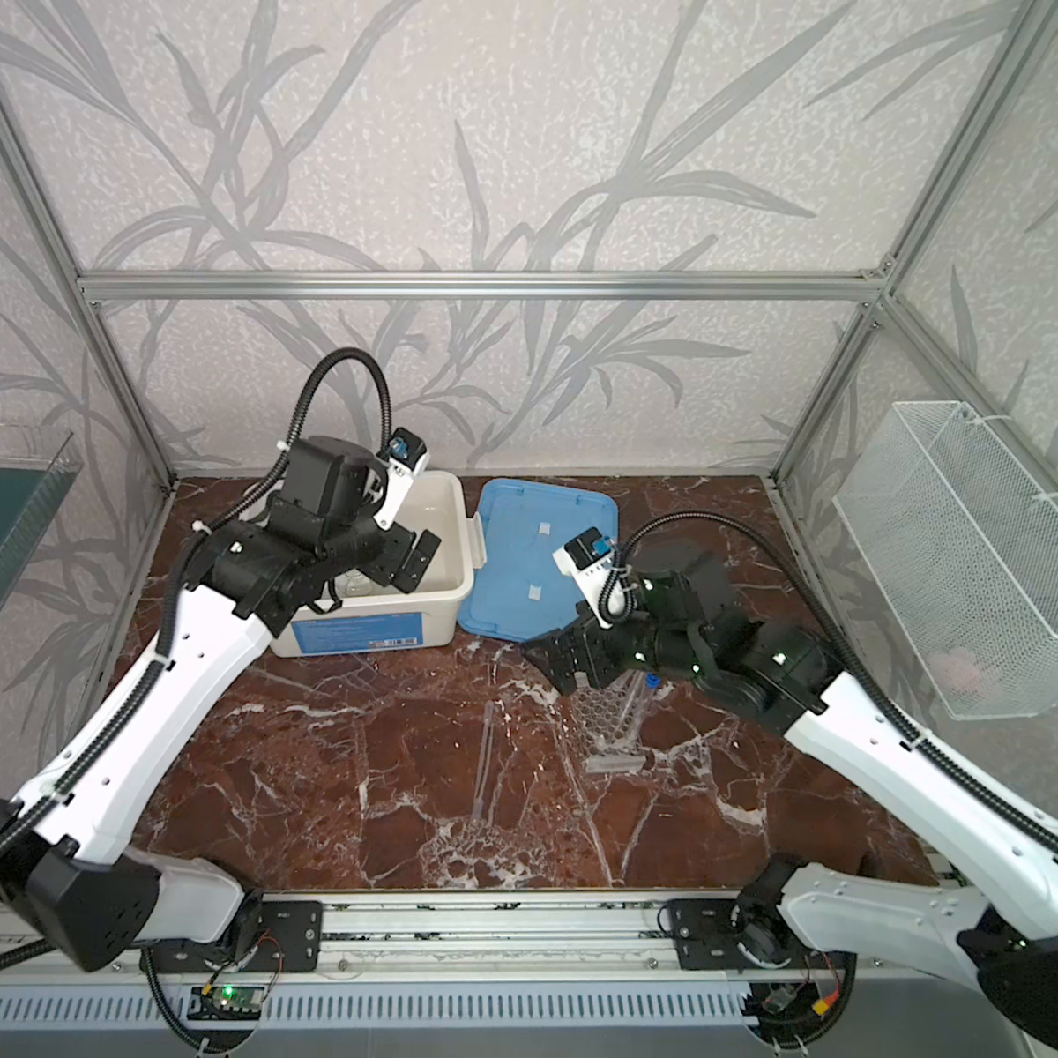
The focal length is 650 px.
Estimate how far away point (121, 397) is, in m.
1.095
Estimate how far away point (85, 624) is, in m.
1.027
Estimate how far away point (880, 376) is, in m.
1.021
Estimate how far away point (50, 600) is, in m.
0.939
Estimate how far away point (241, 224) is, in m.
0.917
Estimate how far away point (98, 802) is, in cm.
40.0
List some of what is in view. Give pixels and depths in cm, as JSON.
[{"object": "aluminium frame rail", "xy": [93, 286], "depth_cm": 95.5}]
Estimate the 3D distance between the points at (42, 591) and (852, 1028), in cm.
112.9
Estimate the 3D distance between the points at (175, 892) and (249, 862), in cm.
29.4
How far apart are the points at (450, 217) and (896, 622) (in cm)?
79.0
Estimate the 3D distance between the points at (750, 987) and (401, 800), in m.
0.449
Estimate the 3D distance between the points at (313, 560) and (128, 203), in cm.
69.0
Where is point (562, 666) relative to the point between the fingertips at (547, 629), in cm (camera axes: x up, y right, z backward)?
-2.1, -0.2, 10.2
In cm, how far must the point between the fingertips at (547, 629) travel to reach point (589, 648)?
10.8
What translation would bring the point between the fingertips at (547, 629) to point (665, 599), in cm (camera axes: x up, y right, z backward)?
5.3, 6.9, 18.3
